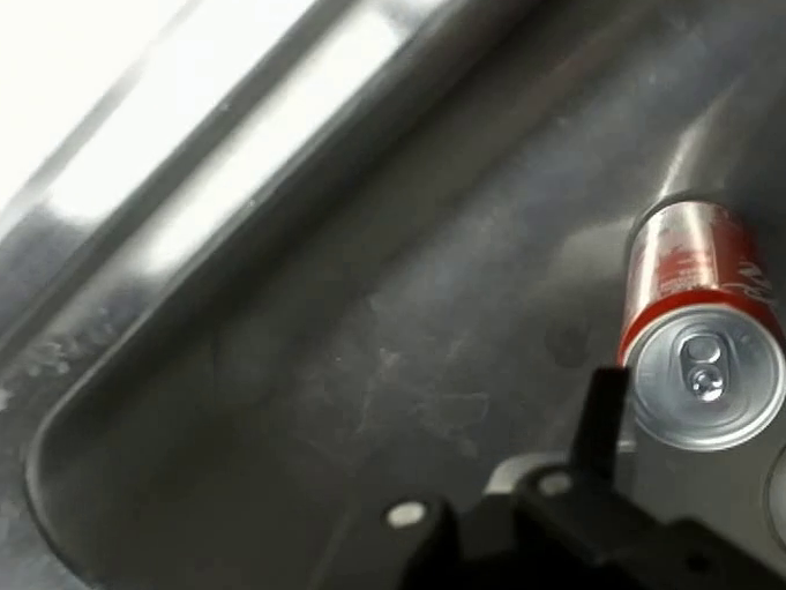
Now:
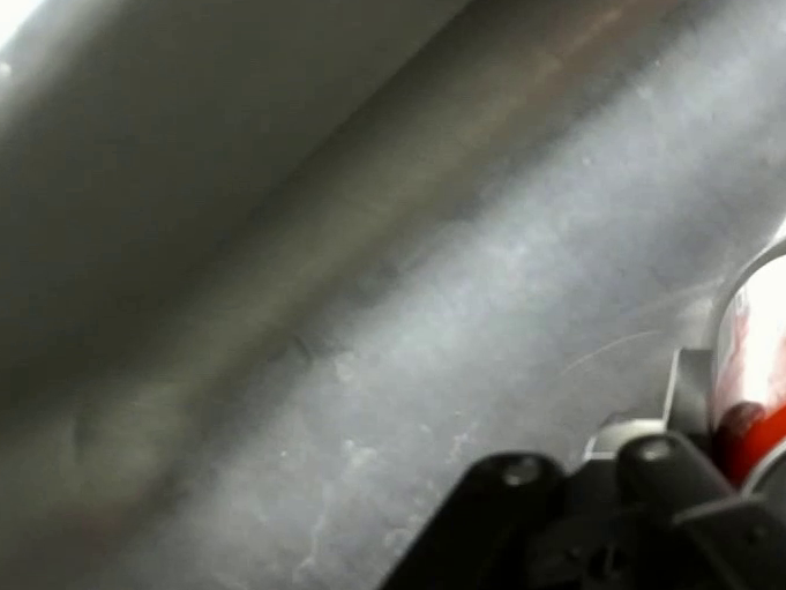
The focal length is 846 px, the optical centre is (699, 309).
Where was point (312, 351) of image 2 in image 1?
[355, 293]
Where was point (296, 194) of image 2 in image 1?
[341, 195]
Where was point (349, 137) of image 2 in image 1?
[374, 159]
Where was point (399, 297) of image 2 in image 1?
[411, 255]
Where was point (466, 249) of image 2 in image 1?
[453, 224]
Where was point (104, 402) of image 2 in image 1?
[224, 332]
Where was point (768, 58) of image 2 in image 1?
[639, 98]
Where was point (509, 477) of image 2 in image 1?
on the gripper
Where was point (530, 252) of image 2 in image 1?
[495, 223]
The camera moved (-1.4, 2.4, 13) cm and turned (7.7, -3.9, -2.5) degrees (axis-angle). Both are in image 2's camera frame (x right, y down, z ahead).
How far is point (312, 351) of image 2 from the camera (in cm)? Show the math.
In image 1: (355, 293)
Lens distortion: small
Without the rotation = (355, 293) rotated by (-7.7, 3.9, 2.5) degrees = (417, 393)
Parallax in x = 417 - 312 = 105 px
Pixels from centre = 417 - 699 = -282 px
Depth = (focal length * move right - pixels from centre * move ahead) / parallax = (846 * (-1.4) - (-282) * 13) / 105 = (-1184.4 - (-3666)) / 105 = 2481.6 / 105 = 23.6 cm
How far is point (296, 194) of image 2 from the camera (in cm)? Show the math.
In image 1: (341, 195)
Lens distortion: small
Without the rotation = (341, 195) rotated by (-7.7, 3.9, 2.5) degrees = (413, 297)
Parallax in x = 413 - 296 = 117 px
Pixels from centre = 413 - 699 = -286 px
Depth = (focal length * move right - pixels from centre * move ahead) / parallax = (846 * (-1.4) - (-286) * 13) / 117 = (-1184.4 - (-3718)) / 117 = 2533.6 / 117 = 21.7 cm
